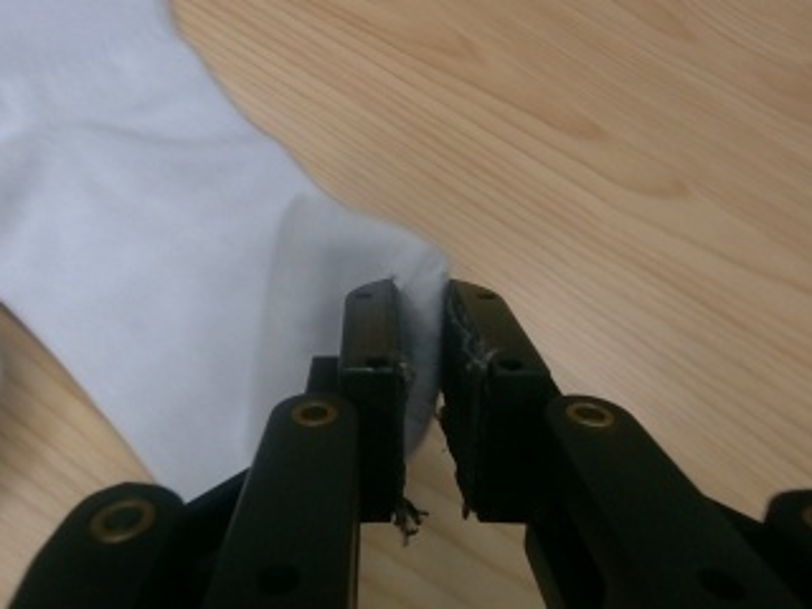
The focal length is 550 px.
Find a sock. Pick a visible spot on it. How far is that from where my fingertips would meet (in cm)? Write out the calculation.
Where the fingertips would meet: at (408, 336), depth ~ 11.2 cm
Sock: at (74, 166), depth ~ 15.0 cm
Forward = object depth - fingertip depth = 15.0 - 11.2 = 3.8 cm
Right of the fingertips ~ -8.8 cm
Down from the fingertips ~ -4.4 cm
Distance = sqrt(forward**2 + right**2 + down**2) = sqrt(3.8**2 + (-8.8)**2 + (-4.4)**2) = 10.5 cm
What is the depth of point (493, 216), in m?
0.167
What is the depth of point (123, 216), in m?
0.149
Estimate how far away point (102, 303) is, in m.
0.143
